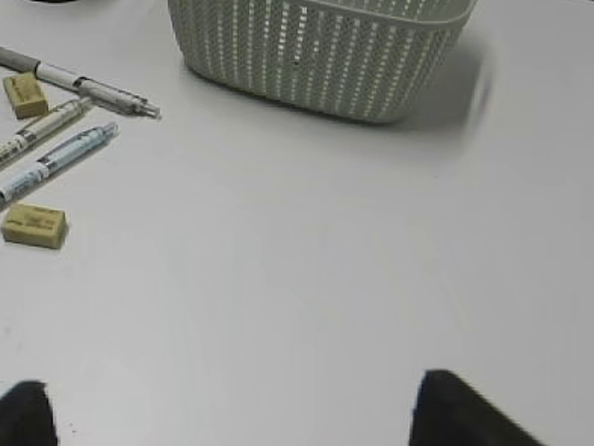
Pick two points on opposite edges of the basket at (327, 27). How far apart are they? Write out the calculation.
True size ≈ 18.6 cm
Edges: (176, 33), (458, 33)
Size in the image = 458 - 176 = 282 px
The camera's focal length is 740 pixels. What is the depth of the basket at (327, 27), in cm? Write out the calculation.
Depth = focal length × true size / size in the image = 740 × 18.6 / 282 = 48.8 cm
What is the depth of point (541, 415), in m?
0.381
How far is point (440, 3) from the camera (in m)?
0.553
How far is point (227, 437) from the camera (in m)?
0.363
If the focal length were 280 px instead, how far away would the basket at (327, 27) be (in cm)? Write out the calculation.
Depth = focal length × true size / size in the image = 280 × 18.6 / 282 = 18.5 cm
